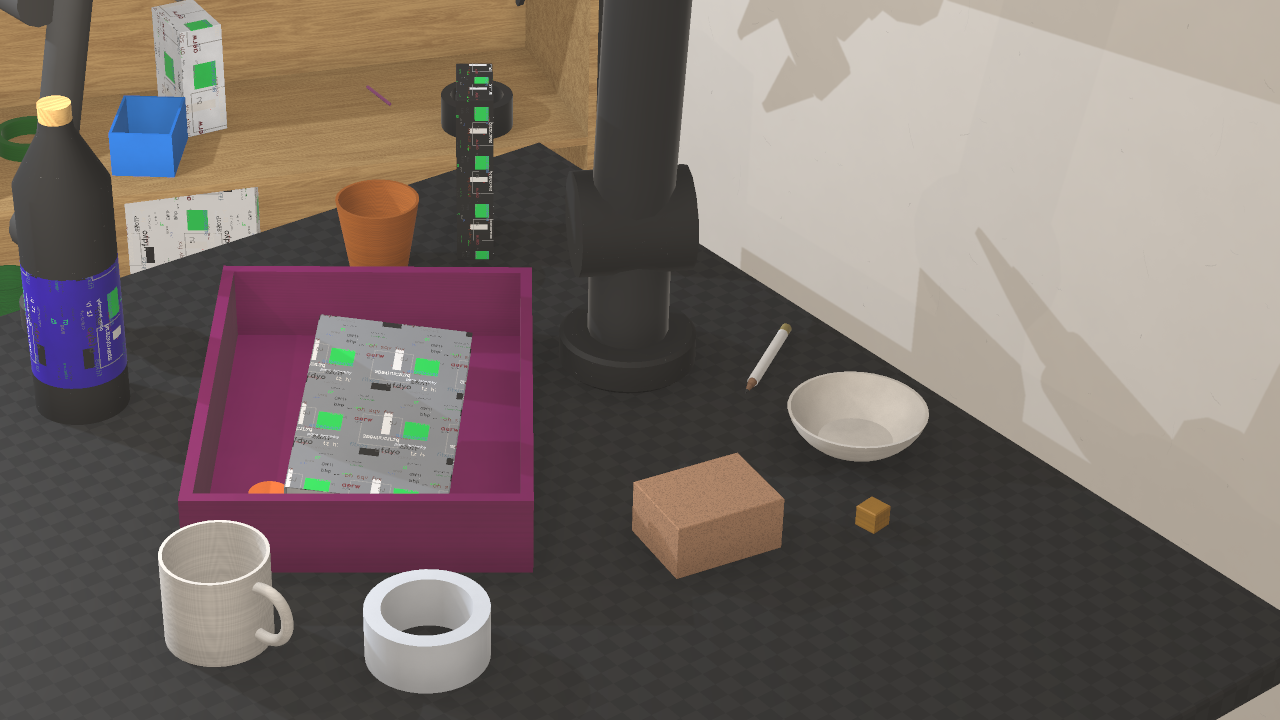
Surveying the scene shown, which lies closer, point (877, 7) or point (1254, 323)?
point (1254, 323)

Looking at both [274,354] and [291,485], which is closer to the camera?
[291,485]

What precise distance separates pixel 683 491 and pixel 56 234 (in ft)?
1.981

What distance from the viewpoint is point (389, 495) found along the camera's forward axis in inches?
87.16

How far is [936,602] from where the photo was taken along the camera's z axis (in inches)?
87.88

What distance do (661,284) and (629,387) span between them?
0.103 metres

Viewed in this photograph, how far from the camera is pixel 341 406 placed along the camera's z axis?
2325 millimetres

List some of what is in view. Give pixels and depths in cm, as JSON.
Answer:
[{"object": "cube", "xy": [872, 515], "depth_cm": 230.6}]

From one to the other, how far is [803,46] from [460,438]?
688 millimetres

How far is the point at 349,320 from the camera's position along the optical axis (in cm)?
239.6

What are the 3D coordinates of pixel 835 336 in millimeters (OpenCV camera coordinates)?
(195, -23, 2603)

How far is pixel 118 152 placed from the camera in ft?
11.771

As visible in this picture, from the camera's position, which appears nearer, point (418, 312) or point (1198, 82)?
point (1198, 82)

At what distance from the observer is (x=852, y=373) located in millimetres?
2474

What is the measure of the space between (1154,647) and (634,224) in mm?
618

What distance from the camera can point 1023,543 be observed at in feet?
7.578

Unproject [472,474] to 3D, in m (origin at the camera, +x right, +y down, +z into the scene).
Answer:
(-0.152, 0.104, 2.372)

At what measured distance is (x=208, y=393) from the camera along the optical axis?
2342mm
